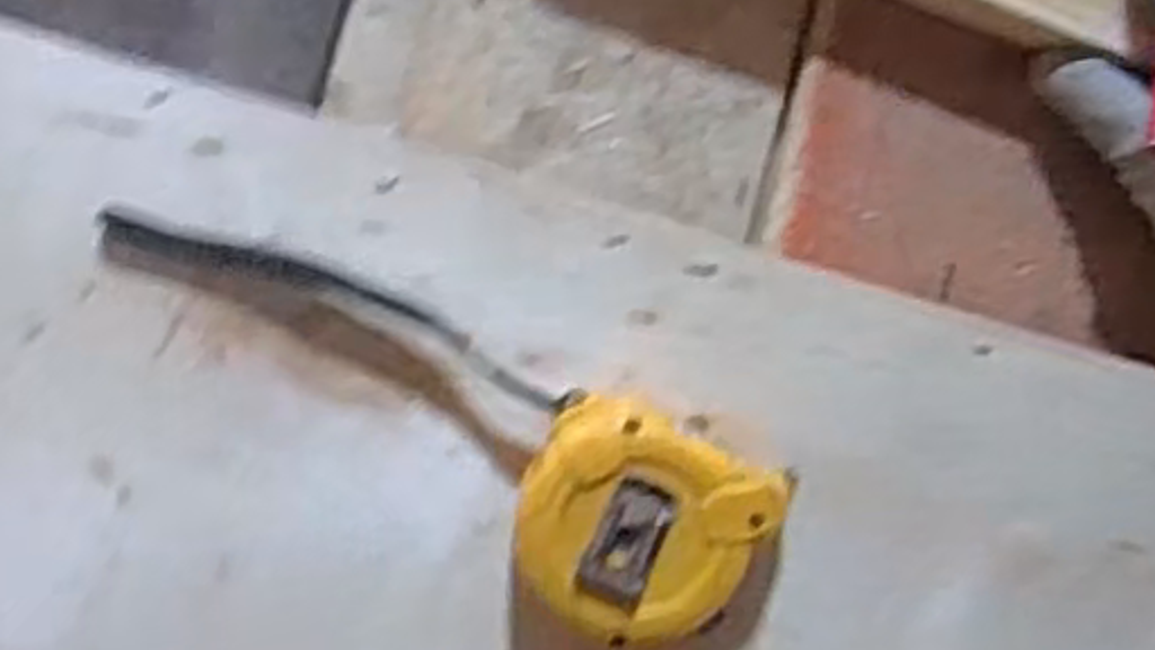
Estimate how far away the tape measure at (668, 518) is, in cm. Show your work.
Edge pixels: (524, 469), (746, 583)
Actual span ≈ 7.1 cm
Span in pixels = √((746 − 524)² + (583 − 469)²) = 250 px
Focal length ≈ 1440 px
Distance from the camera = focal length × actual span ÷ span in pixels = 1440 × 7.1 ÷ 250 = 40.9 cm
